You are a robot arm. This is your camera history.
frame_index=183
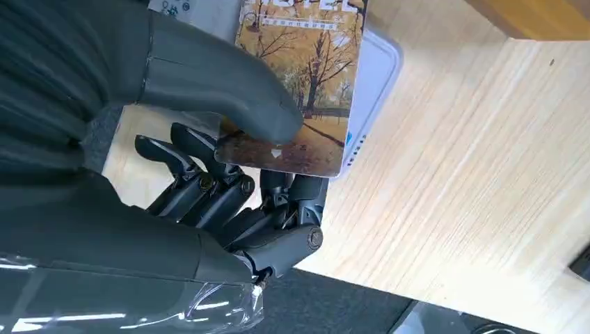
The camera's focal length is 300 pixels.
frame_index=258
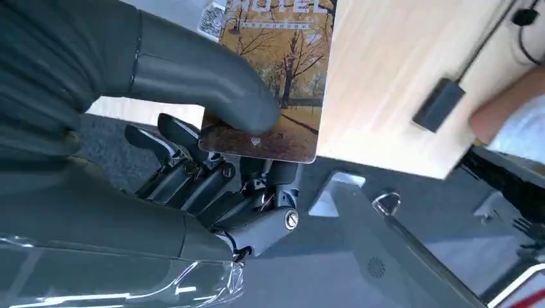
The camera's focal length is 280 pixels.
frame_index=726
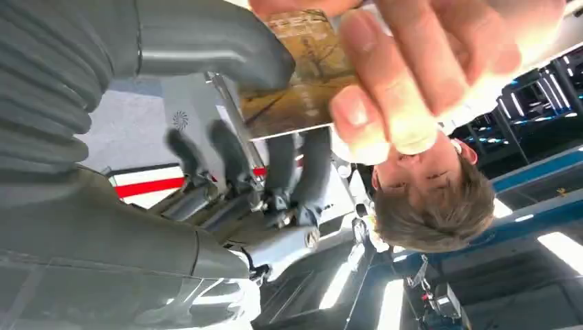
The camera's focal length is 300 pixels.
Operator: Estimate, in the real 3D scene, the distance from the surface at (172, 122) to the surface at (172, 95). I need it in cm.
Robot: 13.0 cm.
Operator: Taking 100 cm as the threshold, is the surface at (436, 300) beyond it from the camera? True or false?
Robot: True.
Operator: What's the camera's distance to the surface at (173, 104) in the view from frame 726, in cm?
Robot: 145.0 cm.
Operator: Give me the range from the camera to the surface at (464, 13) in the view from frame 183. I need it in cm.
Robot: 17.2 cm.
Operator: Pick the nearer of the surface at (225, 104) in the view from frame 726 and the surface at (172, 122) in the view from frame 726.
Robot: The surface at (172, 122) in the view from frame 726.
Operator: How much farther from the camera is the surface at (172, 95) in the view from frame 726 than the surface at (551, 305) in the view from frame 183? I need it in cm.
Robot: 113.1 cm.
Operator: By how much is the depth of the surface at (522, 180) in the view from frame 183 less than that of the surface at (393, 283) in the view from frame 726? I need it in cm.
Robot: 282.6 cm.
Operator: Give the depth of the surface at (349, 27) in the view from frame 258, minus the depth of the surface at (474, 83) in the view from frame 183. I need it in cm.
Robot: 3.5 cm.
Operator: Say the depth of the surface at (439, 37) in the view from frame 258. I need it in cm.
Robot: 27.2 cm.
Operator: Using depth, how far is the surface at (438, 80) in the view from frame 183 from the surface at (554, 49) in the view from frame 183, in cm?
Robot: 8.7 cm.
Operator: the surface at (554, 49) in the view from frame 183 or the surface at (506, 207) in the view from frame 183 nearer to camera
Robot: The surface at (554, 49) in the view from frame 183.
